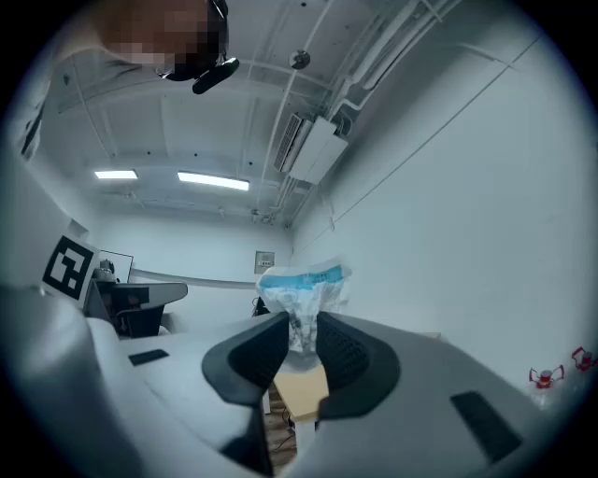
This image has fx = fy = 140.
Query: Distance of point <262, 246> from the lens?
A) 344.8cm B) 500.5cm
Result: A
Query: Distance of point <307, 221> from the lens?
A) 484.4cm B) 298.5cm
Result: B
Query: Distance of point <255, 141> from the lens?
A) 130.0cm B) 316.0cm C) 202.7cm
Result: C
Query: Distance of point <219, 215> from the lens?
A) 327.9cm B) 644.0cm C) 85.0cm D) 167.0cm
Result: A
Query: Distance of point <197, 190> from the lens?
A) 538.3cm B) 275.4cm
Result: B
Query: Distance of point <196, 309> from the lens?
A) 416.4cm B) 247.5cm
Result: B
